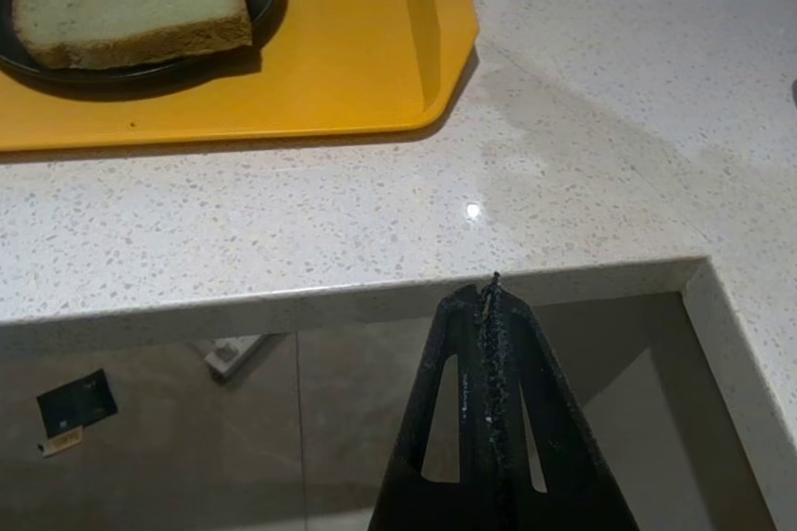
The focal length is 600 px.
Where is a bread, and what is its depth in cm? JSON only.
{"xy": [79, 34], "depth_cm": 33.7}
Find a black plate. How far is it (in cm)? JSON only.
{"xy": [8, 52], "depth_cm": 35.1}
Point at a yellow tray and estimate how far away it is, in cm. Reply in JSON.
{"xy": [365, 57], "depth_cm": 39.2}
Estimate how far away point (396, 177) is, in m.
0.34
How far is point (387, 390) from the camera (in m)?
1.13
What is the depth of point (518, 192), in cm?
34.4
